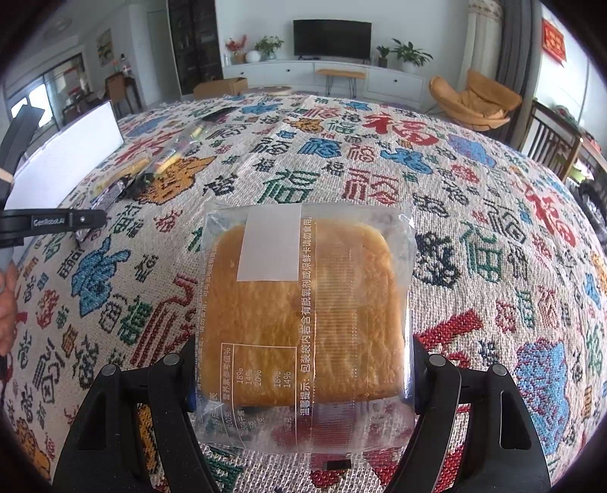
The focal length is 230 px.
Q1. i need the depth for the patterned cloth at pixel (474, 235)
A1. 151 millimetres.

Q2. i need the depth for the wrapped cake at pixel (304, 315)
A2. 74 millimetres.

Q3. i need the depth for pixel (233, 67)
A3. 2154 millimetres.

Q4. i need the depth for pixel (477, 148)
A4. 279 millimetres.

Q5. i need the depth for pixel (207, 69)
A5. 2231 millimetres.

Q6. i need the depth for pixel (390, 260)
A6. 84 millimetres.

